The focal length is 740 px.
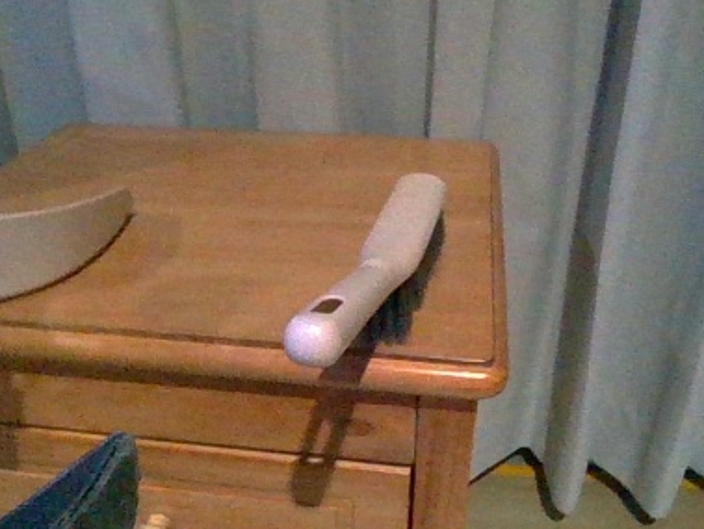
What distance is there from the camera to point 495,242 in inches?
23.15

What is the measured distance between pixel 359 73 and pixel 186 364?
45.1cm

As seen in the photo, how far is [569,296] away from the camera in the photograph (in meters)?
0.892

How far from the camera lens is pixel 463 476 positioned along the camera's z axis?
502mm

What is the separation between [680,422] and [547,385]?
0.575ft

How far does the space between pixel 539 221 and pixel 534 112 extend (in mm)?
135

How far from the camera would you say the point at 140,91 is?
82.4 centimetres

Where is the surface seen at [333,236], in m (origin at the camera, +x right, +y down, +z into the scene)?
(-0.015, -0.022, 0.596)

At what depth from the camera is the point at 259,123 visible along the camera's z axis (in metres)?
0.831

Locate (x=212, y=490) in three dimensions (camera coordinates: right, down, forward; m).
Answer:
(-0.104, 0.170, 0.550)

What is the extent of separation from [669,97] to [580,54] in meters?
0.098

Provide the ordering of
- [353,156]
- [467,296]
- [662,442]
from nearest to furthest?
[467,296] < [353,156] < [662,442]

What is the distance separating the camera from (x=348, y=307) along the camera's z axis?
342 mm

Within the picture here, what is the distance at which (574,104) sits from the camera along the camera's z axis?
0.777m

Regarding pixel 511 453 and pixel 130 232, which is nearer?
pixel 130 232

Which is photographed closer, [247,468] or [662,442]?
[247,468]

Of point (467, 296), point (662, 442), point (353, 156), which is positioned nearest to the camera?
point (467, 296)

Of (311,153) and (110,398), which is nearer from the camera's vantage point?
(110,398)

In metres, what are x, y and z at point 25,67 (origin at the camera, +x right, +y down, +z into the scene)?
(-0.363, -0.219, 0.838)

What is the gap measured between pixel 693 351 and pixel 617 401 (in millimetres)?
155

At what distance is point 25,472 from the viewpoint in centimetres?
57.4

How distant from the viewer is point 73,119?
2.840 ft

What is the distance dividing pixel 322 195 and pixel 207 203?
0.101 metres
